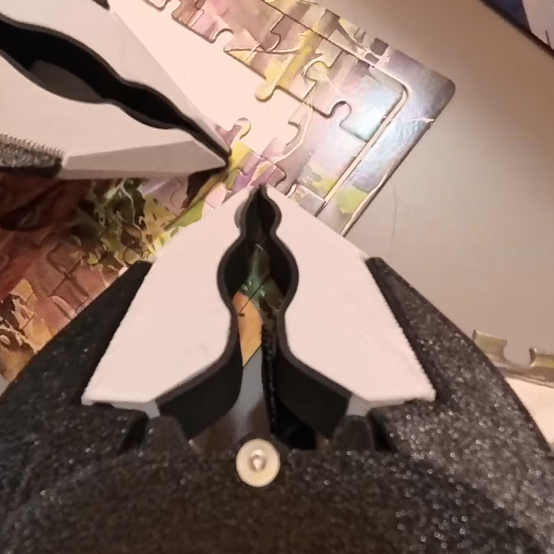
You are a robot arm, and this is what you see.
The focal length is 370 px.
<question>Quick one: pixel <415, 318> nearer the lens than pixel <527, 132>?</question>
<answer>Yes</answer>
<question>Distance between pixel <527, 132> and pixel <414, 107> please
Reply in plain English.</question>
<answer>1.8 inches</answer>
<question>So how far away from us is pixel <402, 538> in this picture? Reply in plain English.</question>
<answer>Its depth is about 2.0 inches.</answer>
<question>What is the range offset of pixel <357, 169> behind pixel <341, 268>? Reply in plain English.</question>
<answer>Pixel <357, 169> is farther by 2.3 inches.</answer>
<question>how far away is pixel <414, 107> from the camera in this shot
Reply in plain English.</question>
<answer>That's 6.0 inches.</answer>
